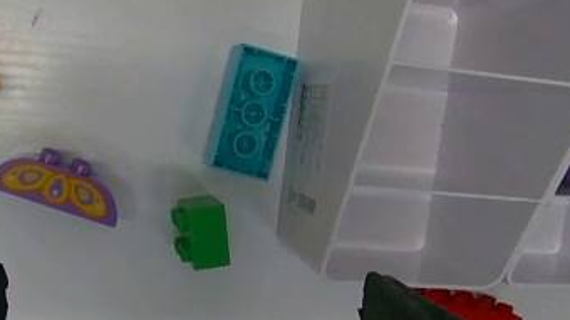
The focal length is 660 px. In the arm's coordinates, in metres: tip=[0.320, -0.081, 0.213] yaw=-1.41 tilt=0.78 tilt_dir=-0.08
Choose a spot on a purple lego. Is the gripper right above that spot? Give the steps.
Purple lego: pixel (59, 186)
Where the gripper would land: (114, 199)
Error right in the picture ≈ -0.025 m
Error up in the picture ≈ 0.007 m
Picture right, in the arm's axes = (cos(yaw), sin(yaw)) = (cos(-1.41), sin(-1.41)) = (0.160, -0.987)
Picture up, in the arm's axes = (-sin(yaw), cos(yaw)) = (0.987, 0.160)
Move = error right · picture right + error up · picture up = -0.025 · (0.160, -0.987) + 0.007 · (0.987, 0.160) = (0.003, 0.026) m
Goal = tip + move = (0.320, -0.081) + (0.003, 0.026) = (0.323, -0.055) m
Distance to move = √(0.003² + 0.026²) = 0.026 m
Lined up (within 0.02 m)? 0.026 ≥ 0.02, so no
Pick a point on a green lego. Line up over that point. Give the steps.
Green lego: pixel (200, 245)
Where the gripper would land: (114, 199)
Error right in the picture ≈ 0.043 m
Error up in the picture ≈ -0.023 m
Picture right, in the arm's axes = (cos(yaw), sin(yaw)) = (cos(-1.41), sin(-1.41)) = (0.160, -0.987)
Picture up, in the arm's axes = (-sin(yaw), cos(yaw)) = (0.987, 0.160)
Move = error right · picture right + error up · picture up = 0.043 · (0.160, -0.987) + (-0.023) · (0.987, 0.160) = (-0.016, -0.046) m
Goal = tip + move = (0.320, -0.081) + (-0.016, -0.046) = (0.304, -0.127) m
Distance to move = √((-0.016)² + (-0.046)²) = 0.049 m
Lined up already (within 0.02 m)? 0.049 ≥ 0.02, so no
